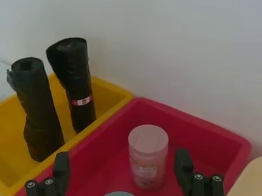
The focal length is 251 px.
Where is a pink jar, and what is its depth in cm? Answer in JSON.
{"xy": [148, 155], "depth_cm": 29.6}
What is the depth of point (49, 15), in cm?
47.4
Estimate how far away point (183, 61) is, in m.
0.33
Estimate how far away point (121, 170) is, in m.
0.37
